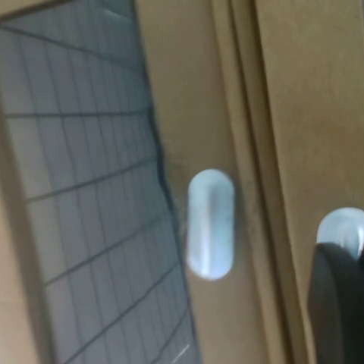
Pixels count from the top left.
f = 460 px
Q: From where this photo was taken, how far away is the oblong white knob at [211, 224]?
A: 16.2 cm
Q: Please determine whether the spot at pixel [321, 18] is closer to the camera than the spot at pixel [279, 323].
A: Yes
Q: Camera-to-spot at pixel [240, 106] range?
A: 15.3 cm
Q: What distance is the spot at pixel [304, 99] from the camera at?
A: 14.2 cm
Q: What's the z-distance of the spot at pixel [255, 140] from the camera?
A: 15.4 cm
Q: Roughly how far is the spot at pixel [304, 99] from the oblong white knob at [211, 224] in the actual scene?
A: 5.3 cm
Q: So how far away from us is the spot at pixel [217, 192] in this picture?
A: 16.0 cm
